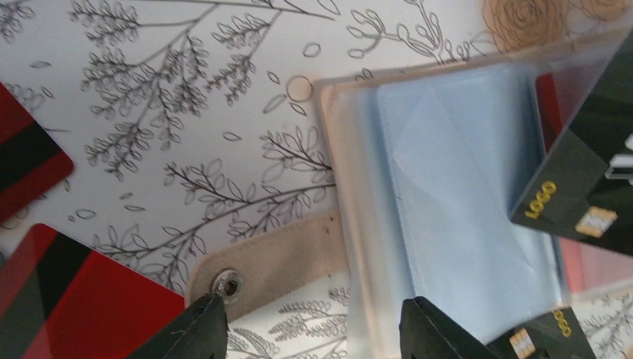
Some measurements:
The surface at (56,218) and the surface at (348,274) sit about 4 in from each other.
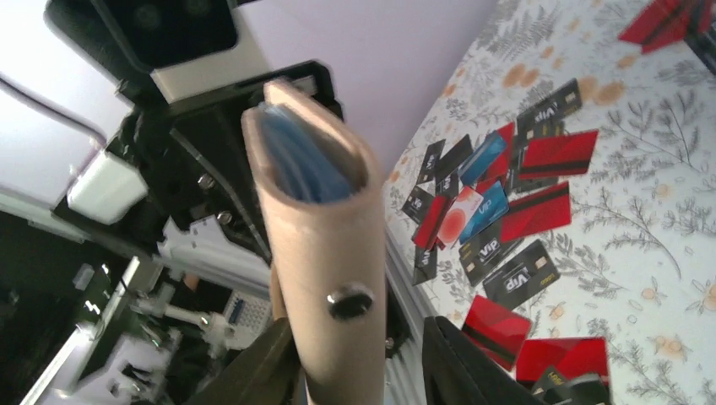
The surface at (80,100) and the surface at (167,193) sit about 26 in from each other.
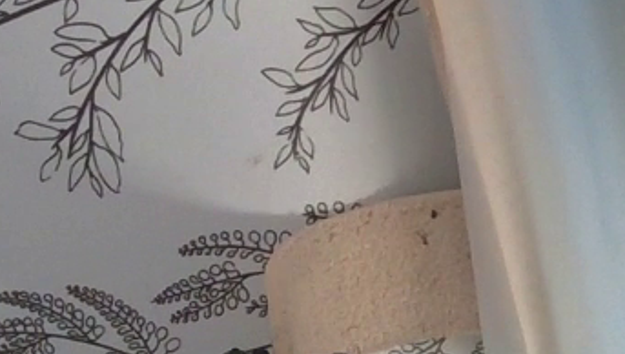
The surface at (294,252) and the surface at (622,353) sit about 2 in from each other.
